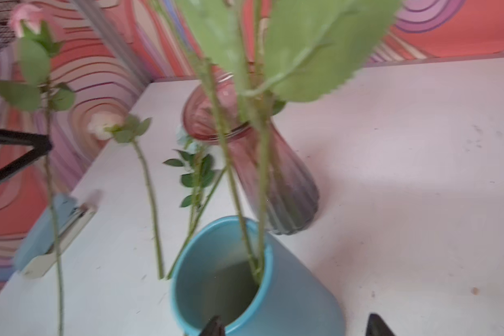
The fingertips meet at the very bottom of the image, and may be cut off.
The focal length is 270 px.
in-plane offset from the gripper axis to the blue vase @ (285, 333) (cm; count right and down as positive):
[-0.6, 8.7]
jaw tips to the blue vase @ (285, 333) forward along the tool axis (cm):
6.0
